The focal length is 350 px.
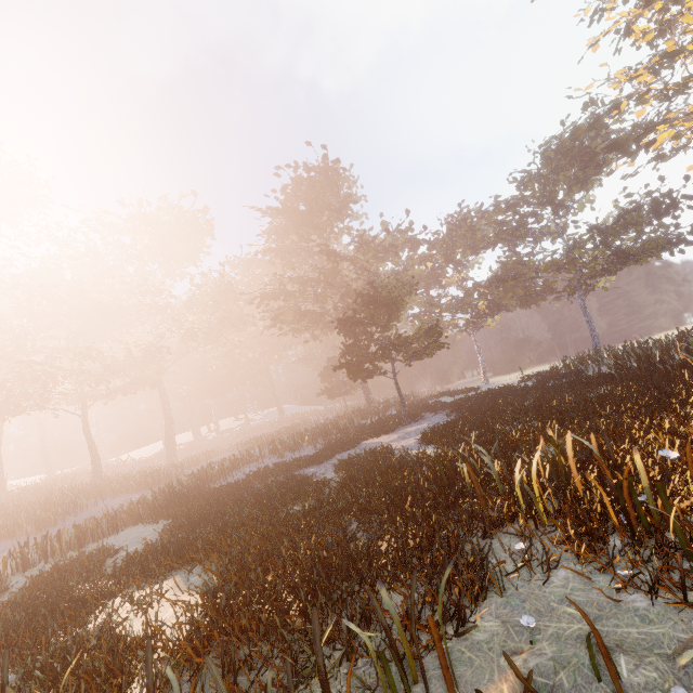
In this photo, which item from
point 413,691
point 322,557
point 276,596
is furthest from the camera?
point 322,557

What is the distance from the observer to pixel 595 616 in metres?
3.51

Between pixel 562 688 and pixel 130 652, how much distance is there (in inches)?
235

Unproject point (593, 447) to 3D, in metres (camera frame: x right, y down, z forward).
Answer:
(4.26, 1.74, 5.97)

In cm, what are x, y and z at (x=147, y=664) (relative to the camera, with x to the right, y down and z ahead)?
(-194, 310, 338)

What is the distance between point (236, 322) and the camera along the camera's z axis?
47.3 m

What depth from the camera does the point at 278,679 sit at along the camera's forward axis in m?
3.51

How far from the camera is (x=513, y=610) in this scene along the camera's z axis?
3.91 m

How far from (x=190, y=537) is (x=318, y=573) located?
6.81m

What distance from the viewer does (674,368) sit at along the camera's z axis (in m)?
11.9

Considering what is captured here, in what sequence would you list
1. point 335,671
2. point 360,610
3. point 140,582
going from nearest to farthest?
point 335,671, point 360,610, point 140,582

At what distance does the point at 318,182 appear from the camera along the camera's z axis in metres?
34.9

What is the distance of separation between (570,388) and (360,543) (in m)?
13.1

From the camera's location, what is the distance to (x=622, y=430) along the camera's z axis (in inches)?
304

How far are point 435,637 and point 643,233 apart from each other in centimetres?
3389

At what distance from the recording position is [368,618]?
14.7 ft

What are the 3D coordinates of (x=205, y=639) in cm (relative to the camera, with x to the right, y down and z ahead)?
(-212, 440, 521)

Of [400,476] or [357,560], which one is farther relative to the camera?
[400,476]

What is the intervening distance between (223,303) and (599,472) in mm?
46943

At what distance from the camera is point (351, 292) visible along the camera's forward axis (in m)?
33.1

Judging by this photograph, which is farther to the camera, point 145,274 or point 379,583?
point 145,274

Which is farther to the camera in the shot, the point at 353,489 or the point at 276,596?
the point at 353,489

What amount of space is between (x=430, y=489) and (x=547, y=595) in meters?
4.11
